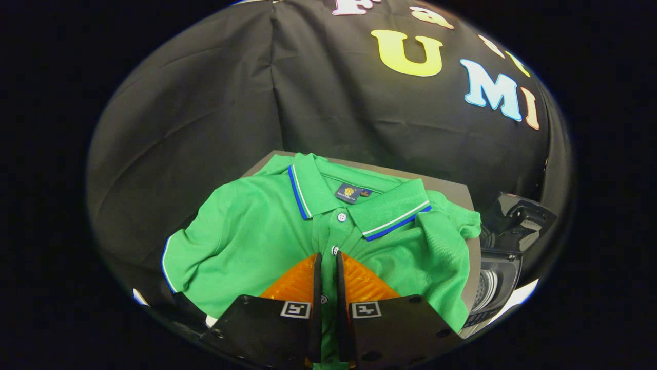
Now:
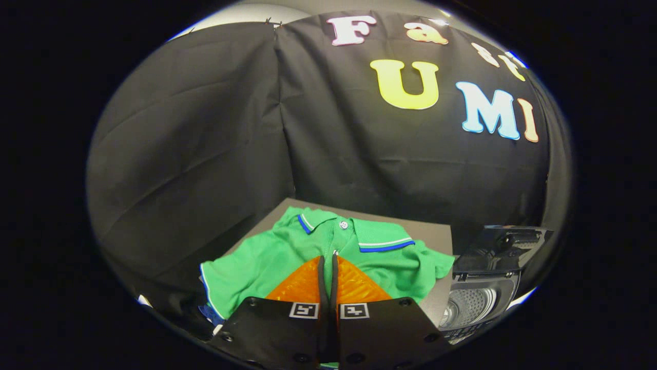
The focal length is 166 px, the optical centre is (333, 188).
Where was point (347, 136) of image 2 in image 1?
[343, 96]
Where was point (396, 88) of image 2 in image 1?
[397, 54]
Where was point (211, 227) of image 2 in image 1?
[194, 197]
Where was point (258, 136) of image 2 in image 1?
[246, 97]
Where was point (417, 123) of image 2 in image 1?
[417, 87]
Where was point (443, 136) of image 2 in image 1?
[444, 103]
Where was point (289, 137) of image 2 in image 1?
[279, 98]
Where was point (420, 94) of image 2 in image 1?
[423, 63]
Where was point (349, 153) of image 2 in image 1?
[344, 114]
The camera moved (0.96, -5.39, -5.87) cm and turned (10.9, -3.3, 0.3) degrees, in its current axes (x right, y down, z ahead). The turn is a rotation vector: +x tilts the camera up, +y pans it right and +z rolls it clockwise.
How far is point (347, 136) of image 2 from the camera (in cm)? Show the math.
Same point in image 1: (343, 96)
Lens distortion: too large to triangulate
Depth ≈ 73.2 cm
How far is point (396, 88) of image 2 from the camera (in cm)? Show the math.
Same point in image 1: (397, 54)
Lens distortion: too large to triangulate
Depth ≈ 56.0 cm
